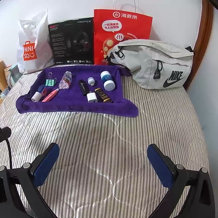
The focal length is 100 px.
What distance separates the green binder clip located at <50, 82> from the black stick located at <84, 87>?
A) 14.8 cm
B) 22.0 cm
A
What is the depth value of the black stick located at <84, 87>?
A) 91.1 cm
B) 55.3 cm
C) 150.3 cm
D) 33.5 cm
D
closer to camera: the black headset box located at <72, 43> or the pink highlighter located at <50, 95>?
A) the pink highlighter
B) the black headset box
A
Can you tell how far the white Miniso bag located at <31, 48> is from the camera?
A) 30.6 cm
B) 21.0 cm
A
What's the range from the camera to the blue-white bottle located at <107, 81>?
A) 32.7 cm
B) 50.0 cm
A
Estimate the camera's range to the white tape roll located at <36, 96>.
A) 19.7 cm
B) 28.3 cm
B
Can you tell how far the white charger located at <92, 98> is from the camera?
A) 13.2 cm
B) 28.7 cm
B
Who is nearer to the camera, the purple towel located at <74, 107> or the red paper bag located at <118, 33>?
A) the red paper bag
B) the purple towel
B
